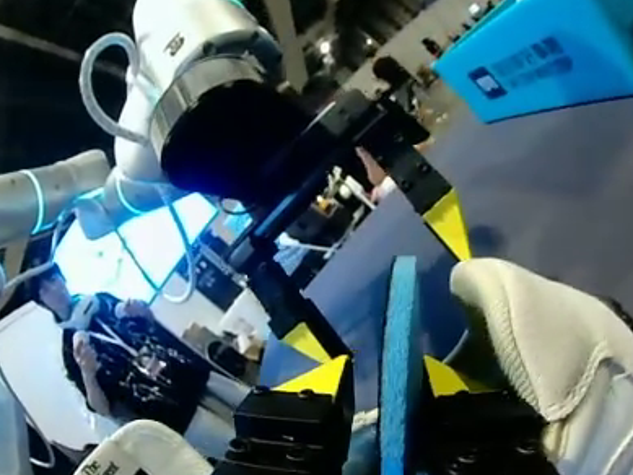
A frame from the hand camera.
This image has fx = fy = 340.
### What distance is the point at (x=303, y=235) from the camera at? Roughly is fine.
2.74 metres.

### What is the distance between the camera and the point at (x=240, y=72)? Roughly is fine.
0.14 metres.

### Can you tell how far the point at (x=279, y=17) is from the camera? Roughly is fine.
6.08 metres.

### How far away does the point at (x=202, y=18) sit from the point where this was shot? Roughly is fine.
0.20 metres.

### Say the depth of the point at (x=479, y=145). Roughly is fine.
0.49 metres.

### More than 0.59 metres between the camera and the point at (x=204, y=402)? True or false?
True.

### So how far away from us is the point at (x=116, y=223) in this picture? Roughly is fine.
0.54 metres.

